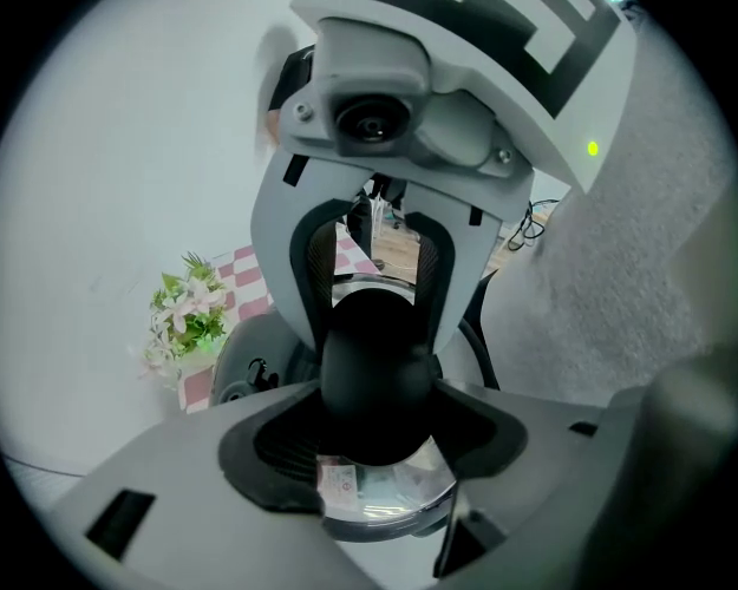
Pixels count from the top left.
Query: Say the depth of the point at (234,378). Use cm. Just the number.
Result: 9.5
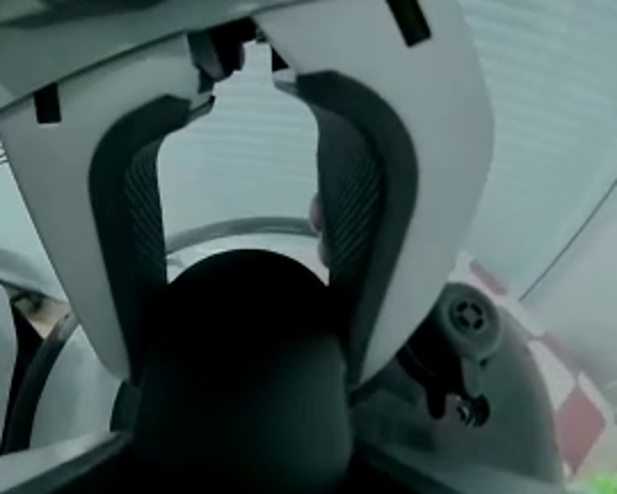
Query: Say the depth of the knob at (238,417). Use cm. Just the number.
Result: 7.7
